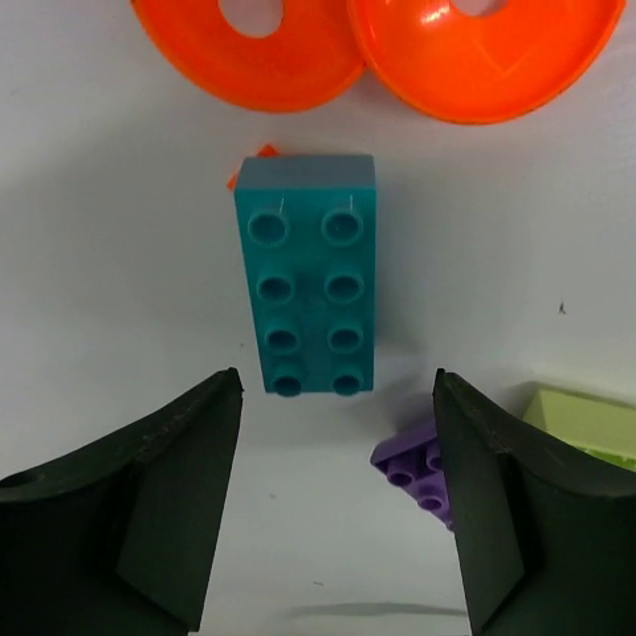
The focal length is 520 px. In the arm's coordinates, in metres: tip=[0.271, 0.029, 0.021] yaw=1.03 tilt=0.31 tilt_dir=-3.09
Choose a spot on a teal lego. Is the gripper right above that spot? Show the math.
Teal lego: pixel (306, 272)
Going straight down, the gripper lands at: (335, 382)
Offset right in the image ≈ -0.004 m
Offset up in the image ≈ 0.040 m
Image right, in the arm's axes = (cos(yaw), sin(yaw)) = (cos(1.03), sin(1.03)) = (0.515, 0.857)
Image up, in the arm's axes = (-sin(yaw), cos(yaw)) = (-0.857, 0.515)
Move = offset right × image right + offset up × image up = -0.004 × (0.515, 0.857) + 0.040 × (-0.857, 0.515) = (-0.036, 0.017) m
Goal = tip + move = (0.271, 0.029) + (-0.036, 0.017) = (0.235, 0.046) m
Length of the move = √((-0.036)² + 0.017²) = 0.040 m
Lined up (within 0.02 m)? 0.040 ≥ 0.02, so no
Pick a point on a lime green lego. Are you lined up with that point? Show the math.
Lime green lego: pixel (612, 431)
Going straight down, the gripper lands at: (335, 382)
Offset right in the image ≈ 0.081 m
Offset up in the image ≈ -0.013 m
Image right, in the arm's axes = (cos(yaw), sin(yaw)) = (cos(1.03), sin(1.03)) = (0.515, 0.857)
Image up, in the arm's axes = (-sin(yaw), cos(yaw)) = (-0.857, 0.515)
Move = offset right × image right + offset up × image up = 0.081 × (0.515, 0.857) + (-0.013) × (-0.857, 0.515) = (0.053, 0.063) m
Goal = tip + move = (0.271, 0.029) + (0.053, 0.063) = (0.324, 0.092) m
Length of the move = √(0.053² + 0.063²) = 0.082 m
Lined up (within 0.02 m)? 0.082 ≥ 0.02, so no
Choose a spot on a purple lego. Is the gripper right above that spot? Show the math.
Purple lego: pixel (408, 464)
Going straight down, the gripper lands at: (335, 382)
Offset right in the image ≈ 0.023 m
Offset up in the image ≈ -0.032 m
Image right, in the arm's axes = (cos(yaw), sin(yaw)) = (cos(1.03), sin(1.03)) = (0.515, 0.857)
Image up, in the arm's axes = (-sin(yaw), cos(yaw)) = (-0.857, 0.515)
Move = offset right × image right + offset up × image up = 0.023 × (0.515, 0.857) + (-0.032) × (-0.857, 0.515) = (0.039, 0.003) m
Goal = tip + move = (0.271, 0.029) + (0.039, 0.003) = (0.310, 0.032) m
Length of the move = √(0.039² + 0.003²) = 0.039 m
Lined up (within 0.02 m)? 0.039 ≥ 0.02, so no
